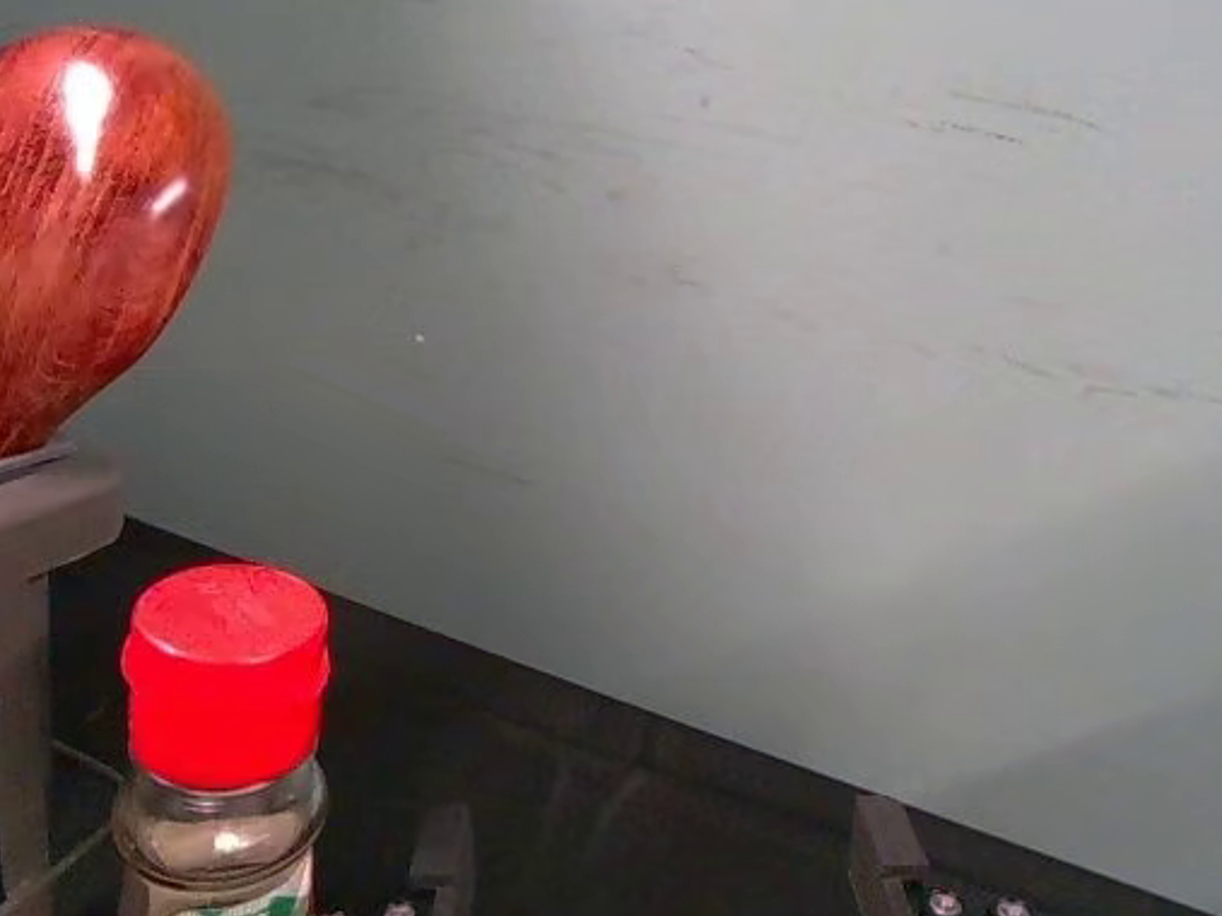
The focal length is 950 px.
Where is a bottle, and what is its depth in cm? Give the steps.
Location: (225, 654)
Opposite edges: (116, 809), (324, 816)
Apparent size = sqrt((324 - 116)^2 + (816 - 809)^2) = 208 px
Physical size: about 3.2 cm
Distance = focal length * physical size / apparent size = 950 * 3.2 / 208 = 14.6 cm
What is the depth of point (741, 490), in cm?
68.8
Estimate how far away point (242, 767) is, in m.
0.143
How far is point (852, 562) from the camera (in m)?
0.680
